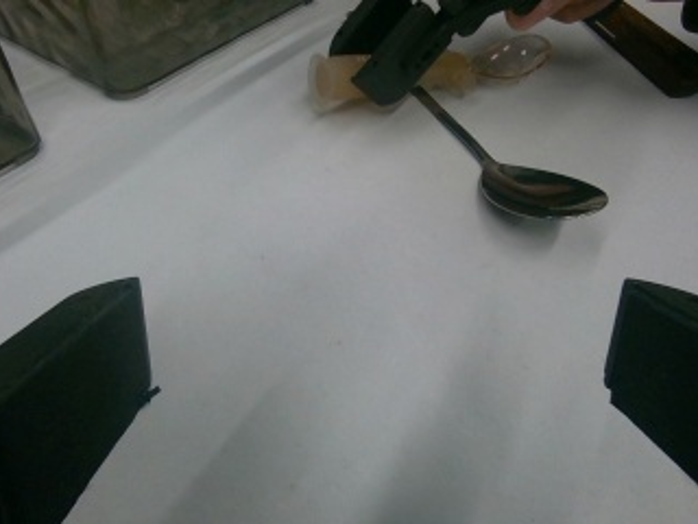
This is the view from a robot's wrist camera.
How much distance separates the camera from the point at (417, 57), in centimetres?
The point at (417, 57) sits about 19.0 cm away.
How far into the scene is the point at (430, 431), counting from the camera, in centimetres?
12.9 cm.
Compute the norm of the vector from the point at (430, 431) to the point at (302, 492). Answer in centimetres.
The distance is about 3.8 cm.
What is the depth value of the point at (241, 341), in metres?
Roughly 0.138 m from the viewpoint.
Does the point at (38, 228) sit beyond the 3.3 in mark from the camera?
Yes
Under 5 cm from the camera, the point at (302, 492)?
No
